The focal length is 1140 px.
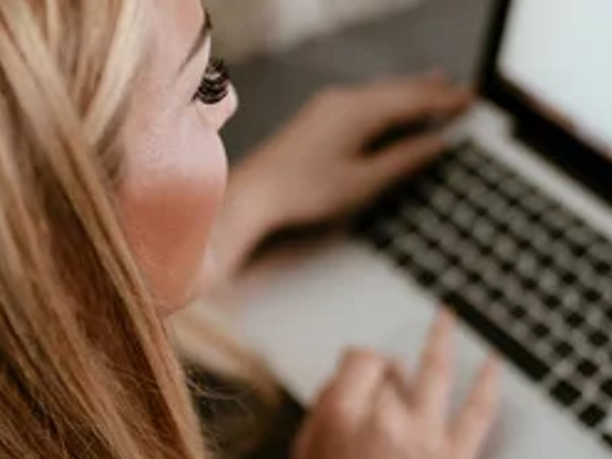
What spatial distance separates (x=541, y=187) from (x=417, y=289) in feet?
0.38

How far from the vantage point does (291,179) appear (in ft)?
2.51

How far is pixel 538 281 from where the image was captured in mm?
718

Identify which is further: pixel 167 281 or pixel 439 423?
pixel 439 423

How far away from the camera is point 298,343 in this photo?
72cm

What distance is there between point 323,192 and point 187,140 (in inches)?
11.6

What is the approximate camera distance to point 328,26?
95 cm

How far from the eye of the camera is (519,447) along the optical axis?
65 centimetres

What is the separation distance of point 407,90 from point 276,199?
0.14 meters

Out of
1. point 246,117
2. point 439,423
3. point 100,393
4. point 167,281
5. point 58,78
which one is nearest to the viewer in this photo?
point 58,78

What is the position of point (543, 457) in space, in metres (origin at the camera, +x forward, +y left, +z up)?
(0.64, -0.13, -0.13)

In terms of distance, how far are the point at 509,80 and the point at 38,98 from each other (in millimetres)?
477

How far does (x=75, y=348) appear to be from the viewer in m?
0.43

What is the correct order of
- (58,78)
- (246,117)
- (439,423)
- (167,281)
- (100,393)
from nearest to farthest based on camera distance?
1. (58,78)
2. (100,393)
3. (167,281)
4. (439,423)
5. (246,117)

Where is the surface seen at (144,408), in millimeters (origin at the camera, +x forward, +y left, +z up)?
(493, 70, -78)

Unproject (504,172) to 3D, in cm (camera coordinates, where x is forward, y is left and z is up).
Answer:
(78, -14, 4)

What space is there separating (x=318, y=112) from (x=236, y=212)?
11 centimetres

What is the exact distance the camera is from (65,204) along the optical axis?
40 cm

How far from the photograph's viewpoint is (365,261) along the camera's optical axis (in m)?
0.76

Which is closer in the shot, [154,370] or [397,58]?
[154,370]

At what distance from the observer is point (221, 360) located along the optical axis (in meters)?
0.70

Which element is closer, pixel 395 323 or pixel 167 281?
pixel 167 281

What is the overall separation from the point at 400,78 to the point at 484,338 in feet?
0.87
